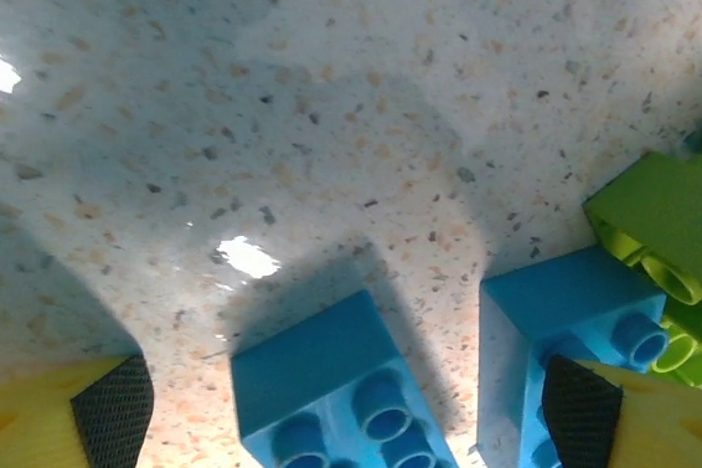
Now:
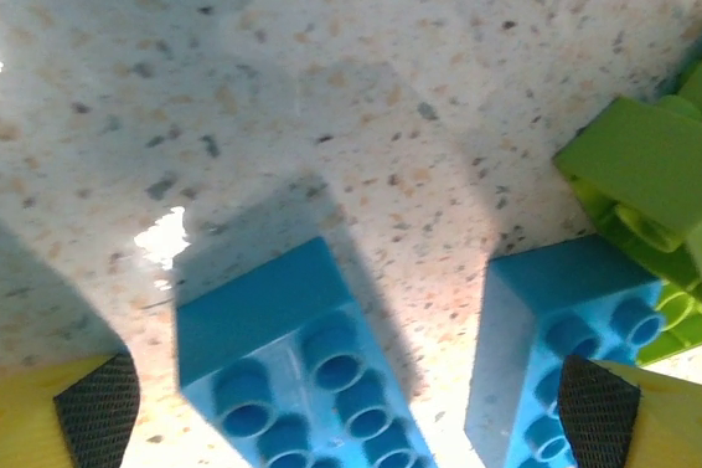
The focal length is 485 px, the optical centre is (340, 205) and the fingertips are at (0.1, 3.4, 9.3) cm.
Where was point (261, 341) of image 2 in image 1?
[316, 395]
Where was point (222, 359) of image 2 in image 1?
[280, 411]
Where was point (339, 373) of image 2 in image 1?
[388, 425]
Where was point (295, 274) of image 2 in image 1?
[343, 328]
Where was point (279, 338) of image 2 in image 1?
[333, 391]
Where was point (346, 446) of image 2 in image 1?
out of view
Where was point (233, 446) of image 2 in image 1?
out of view
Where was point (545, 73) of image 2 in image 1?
[576, 134]
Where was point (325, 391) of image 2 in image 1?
[374, 441]
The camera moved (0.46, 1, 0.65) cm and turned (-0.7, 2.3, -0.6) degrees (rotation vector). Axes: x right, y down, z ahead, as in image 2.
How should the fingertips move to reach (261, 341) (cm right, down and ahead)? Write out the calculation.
Same point in image 1: (316, 395)
Lens distortion: small
With the camera's turn undone = (316, 395) rotated by (0.7, -2.3, 0.6) degrees = (295, 388)
Shift in y = 388 - 341 = 47 px
Pixels from centre = 388 - 205 = 183 px
Depth = (focal length * move down - pixels from centre * move ahead) / shift = (485 * 1 - 183 * 0.65) / 47 = (485 - 118.95) / 47 = 366.05 / 47 = 7.8 cm
Right of the camera = (x - centre x) * depth / focal length = (261 - 340) * 7.8 / 485 = -1.3 cm
Down from the camera = (y - centre y) * depth / focal length = (341 - 205) * 7.8 / 485 = 2.2 cm
From the fingertips = (right, down, depth) - fingertips = (-1.3, 2.2, 7.8) - (0.1, 3.4, 9.3) = (-1.4, -1.2, -1.5) cm
Between the fingers? maybe
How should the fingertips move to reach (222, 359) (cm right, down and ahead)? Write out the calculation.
Same point in image 1: (280, 411)
Lens distortion: small
With the camera's turn undone = (280, 411) rotated by (0.7, -2.3, 0.6) degrees = (258, 404)
Shift in y = 404 - 359 = 45 px
Pixels from centre = 404 - 205 = 199 px
Depth = (focal length * move down - pixels from centre * move ahead) / shift = (485 * 1 - 199 * 0.65) / 45 = (485 - 129.35) / 45 = 355.65 / 45 = 7.9 cm
Right of the camera = (x - centre x) * depth / focal length = (222 - 340) * 7.9 / 485 = -1.9 cm
Down from the camera = (y - centre y) * depth / focal length = (359 - 205) * 7.9 / 485 = 2.5 cm
From the fingertips = (right, down, depth) - fingertips = (-1.9, 2.5, 7.9) - (0.1, 3.4, 9.3) = (-2.0, -0.9, -1.4) cm
Between the fingers? maybe
